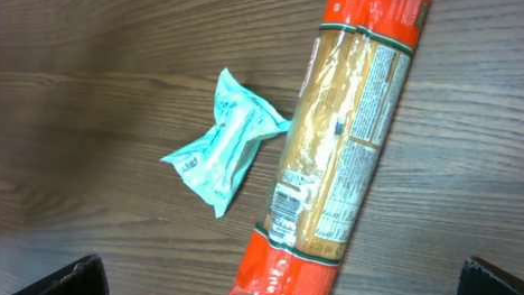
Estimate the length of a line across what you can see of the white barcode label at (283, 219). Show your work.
Actual size: about 4.3 cm
Endpoints: (279, 241), (290, 189)
Size in pixels = sqrt((290 - 279)^2 + (241 - 189)^2) = 53 px
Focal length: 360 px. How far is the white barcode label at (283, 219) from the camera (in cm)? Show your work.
Distance = focal length * actual size / size in pixels = 360 * 4.3 / 53 = 29.2 cm
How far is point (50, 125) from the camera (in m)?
0.495
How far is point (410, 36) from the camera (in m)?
0.285
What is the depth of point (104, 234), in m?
0.436
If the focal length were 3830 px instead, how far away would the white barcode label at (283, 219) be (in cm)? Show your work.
Distance = focal length * actual size / size in pixels = 3830 * 4.3 / 53 = 310.7 cm
